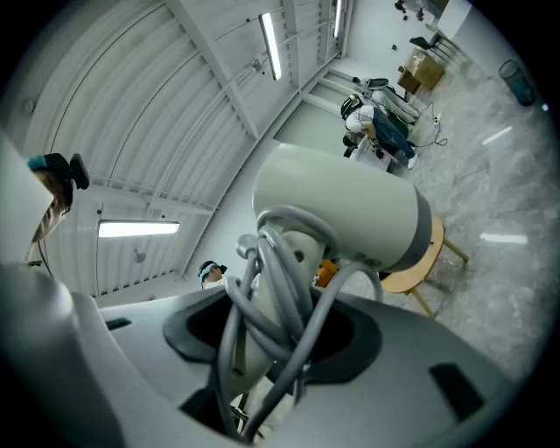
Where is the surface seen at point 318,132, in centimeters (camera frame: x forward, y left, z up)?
(251.3, -97.8, 201.2)

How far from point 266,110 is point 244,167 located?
1.309m

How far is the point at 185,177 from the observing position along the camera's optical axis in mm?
1721

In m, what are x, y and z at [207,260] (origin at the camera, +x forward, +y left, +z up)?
(2.646, 1.423, -0.795)

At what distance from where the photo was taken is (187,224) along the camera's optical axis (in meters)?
2.303

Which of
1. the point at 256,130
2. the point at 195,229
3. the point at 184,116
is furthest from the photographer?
the point at 195,229

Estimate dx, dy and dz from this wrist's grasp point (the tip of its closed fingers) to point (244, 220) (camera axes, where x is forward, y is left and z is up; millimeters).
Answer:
(2438, 561, 122)

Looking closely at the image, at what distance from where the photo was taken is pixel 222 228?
102.74 inches

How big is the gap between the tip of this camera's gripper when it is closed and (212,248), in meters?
2.881

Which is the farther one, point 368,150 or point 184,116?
point 368,150

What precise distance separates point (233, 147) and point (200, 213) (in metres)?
1.355

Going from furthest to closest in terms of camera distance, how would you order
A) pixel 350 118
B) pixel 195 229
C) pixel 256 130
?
pixel 195 229 → pixel 256 130 → pixel 350 118

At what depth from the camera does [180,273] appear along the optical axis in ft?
8.679

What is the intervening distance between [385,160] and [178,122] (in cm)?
307.2

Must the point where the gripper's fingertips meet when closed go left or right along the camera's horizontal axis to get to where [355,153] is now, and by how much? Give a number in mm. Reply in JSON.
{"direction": "right", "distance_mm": 1394}

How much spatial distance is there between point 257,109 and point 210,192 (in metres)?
1.834

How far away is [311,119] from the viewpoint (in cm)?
254.5

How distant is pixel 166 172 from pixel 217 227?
145.6 centimetres

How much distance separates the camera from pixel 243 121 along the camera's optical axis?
75.34 inches

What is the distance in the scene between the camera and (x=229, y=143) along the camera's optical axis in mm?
2088

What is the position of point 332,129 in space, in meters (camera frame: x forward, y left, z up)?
(2.460, -1.305, 2.117)

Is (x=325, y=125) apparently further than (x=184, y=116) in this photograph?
Yes

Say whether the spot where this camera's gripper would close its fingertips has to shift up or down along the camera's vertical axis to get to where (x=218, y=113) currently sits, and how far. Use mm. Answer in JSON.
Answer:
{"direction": "up", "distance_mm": 1631}

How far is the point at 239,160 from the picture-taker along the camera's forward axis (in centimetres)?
243.3

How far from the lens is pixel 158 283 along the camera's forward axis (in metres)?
2.066

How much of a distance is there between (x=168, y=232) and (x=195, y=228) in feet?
3.256

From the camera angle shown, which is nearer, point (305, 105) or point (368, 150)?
point (368, 150)
